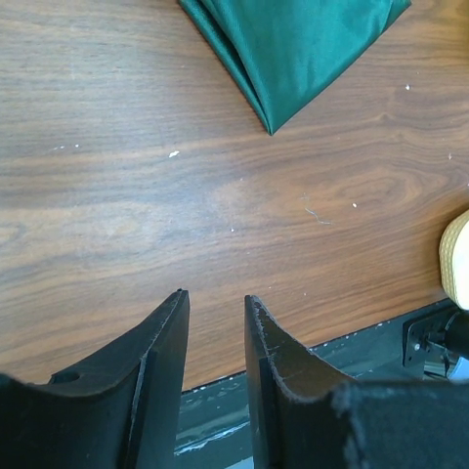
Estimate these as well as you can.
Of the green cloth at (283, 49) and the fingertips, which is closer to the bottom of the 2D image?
The fingertips are nearer the bottom of the 2D image than the green cloth at (283, 49).
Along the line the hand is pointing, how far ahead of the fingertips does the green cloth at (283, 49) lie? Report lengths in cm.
That'd be 25 centimetres.
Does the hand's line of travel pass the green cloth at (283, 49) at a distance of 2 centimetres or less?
No
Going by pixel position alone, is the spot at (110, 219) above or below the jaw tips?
In the frame, the spot at (110, 219) is above the jaw tips.
